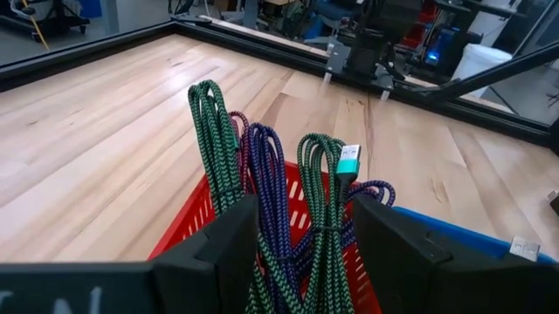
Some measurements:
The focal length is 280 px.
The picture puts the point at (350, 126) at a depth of 16 in.
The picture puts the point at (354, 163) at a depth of 7 in.
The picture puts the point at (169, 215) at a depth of 8 in.
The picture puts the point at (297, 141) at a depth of 13 in.
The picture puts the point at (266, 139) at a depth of 7 in.
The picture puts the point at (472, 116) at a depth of 20 in.
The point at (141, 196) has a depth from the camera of 9 in.
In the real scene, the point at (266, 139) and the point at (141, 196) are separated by 5 in, point to point.
